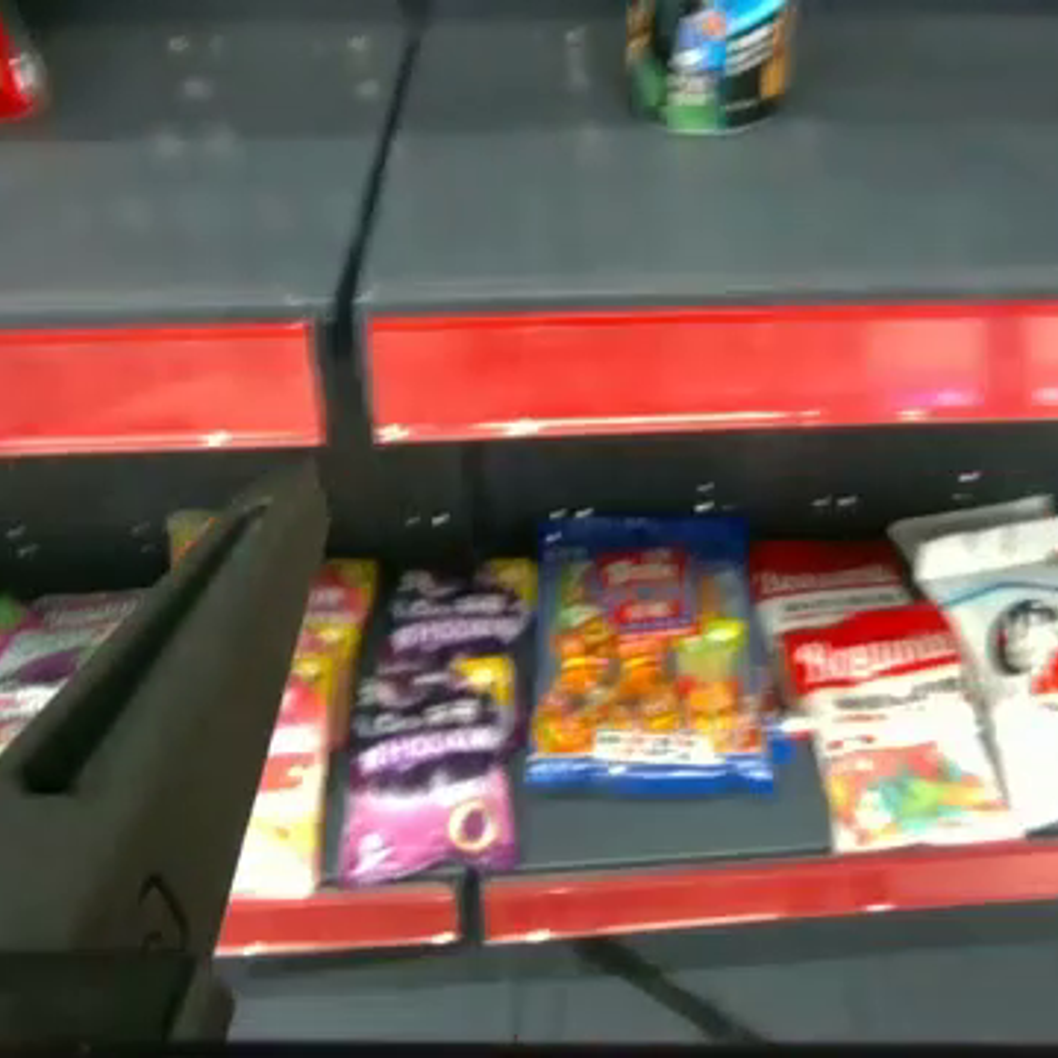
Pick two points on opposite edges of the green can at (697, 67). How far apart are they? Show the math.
True size: about 6.9 cm
Endpoints: (627, 67), (789, 67)
Size in the image = 789 - 627 = 162 px
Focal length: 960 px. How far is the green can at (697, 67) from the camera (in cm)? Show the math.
Distance from the camera = focal length * true size / size in the image = 960 * 6.9 / 162 = 40.9 cm
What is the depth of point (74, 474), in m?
0.71
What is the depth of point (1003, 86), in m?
0.45
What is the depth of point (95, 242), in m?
0.34
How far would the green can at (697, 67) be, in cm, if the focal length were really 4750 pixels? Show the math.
Distance from the camera = focal length * true size / size in the image = 4750 * 6.9 / 162 = 202.3 cm
